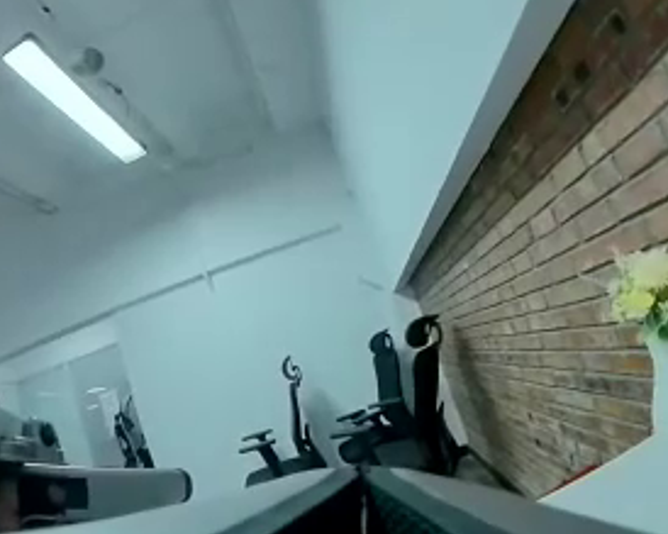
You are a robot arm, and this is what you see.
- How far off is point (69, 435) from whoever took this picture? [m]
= 2.93
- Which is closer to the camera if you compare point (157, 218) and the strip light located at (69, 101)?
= strip light located at (69, 101)
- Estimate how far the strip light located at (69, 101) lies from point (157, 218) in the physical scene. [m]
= 1.53
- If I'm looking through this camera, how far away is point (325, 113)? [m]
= 2.93
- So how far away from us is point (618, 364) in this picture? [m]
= 0.63
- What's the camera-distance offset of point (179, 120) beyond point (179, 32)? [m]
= 0.75
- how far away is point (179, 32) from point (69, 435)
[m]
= 3.49
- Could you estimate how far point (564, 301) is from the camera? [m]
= 0.78
